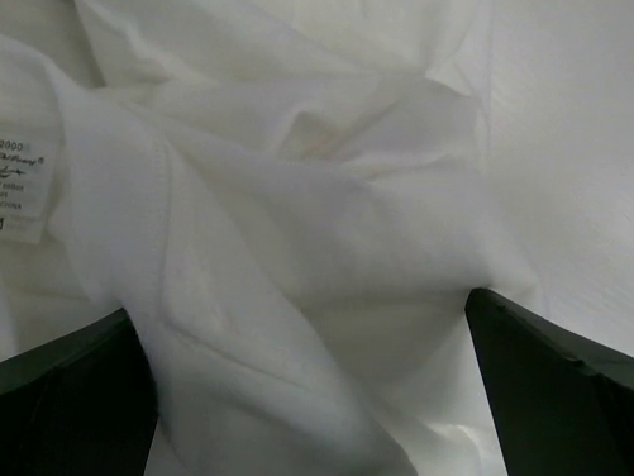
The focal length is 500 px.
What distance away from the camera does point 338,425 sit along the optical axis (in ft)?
0.379

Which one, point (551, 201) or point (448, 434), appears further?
point (551, 201)

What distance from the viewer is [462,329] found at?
148 millimetres

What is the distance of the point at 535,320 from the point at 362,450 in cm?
5.2

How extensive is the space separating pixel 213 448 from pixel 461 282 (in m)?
0.080

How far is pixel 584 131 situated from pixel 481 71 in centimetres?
6.7

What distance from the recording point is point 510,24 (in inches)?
8.85

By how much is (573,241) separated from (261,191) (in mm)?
178

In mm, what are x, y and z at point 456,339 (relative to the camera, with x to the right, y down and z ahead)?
(42, 31, 148)

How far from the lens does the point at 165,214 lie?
11.6 cm

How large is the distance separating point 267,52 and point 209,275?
78 mm

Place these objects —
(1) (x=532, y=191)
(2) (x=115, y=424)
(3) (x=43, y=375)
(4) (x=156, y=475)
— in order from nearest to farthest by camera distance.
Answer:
(3) (x=43, y=375) < (2) (x=115, y=424) < (4) (x=156, y=475) < (1) (x=532, y=191)

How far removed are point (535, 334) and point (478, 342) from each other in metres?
0.037

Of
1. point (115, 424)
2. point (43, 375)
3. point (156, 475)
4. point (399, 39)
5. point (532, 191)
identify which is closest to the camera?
point (43, 375)

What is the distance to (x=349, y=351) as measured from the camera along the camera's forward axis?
0.146 meters

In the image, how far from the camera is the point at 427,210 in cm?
13.7

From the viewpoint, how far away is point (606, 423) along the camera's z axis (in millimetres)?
76

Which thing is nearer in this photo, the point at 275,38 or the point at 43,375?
the point at 43,375

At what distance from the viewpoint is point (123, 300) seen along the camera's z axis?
0.391ft

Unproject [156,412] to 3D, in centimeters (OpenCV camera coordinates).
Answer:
(-4.1, 4.5, 12.7)

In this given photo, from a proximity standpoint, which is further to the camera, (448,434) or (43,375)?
(448,434)

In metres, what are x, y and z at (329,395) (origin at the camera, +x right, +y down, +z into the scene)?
(0.003, 0.037, 0.115)

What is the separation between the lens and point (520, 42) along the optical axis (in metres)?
0.227
